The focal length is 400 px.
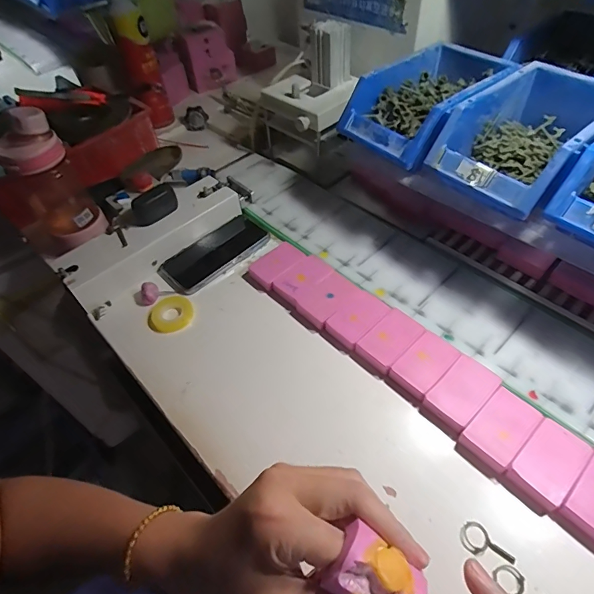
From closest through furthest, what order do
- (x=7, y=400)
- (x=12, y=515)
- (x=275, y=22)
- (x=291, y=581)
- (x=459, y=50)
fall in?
1. (x=291, y=581)
2. (x=12, y=515)
3. (x=459, y=50)
4. (x=275, y=22)
5. (x=7, y=400)

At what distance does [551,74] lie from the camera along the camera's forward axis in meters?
0.445

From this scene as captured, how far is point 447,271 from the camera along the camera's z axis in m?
0.504

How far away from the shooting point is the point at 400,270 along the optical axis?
509 mm

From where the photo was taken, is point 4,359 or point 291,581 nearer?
point 291,581

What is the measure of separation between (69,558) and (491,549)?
31.9 centimetres

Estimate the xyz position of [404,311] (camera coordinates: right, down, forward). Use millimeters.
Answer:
(124, 16, 467)

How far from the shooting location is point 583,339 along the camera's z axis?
1.418ft

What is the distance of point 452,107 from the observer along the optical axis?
1.356ft

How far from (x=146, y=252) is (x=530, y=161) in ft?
1.515

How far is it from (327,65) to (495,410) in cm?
51.0

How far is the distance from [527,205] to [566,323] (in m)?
0.162

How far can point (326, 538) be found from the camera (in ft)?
0.671

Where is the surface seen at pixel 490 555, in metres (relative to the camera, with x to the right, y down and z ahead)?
(0.154, 0.206, 0.323)

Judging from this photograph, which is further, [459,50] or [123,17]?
[123,17]

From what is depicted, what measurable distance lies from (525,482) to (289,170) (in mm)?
521

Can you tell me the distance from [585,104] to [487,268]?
19.9 cm

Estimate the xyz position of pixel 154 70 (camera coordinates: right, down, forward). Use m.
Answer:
(-0.247, -0.393, 0.701)

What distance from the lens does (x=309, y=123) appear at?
1.909ft

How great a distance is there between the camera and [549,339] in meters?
0.435

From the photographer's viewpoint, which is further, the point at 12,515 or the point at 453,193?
the point at 453,193

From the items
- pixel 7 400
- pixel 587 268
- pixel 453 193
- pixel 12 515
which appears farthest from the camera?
pixel 7 400

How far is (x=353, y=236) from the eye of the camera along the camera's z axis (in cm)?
55.6
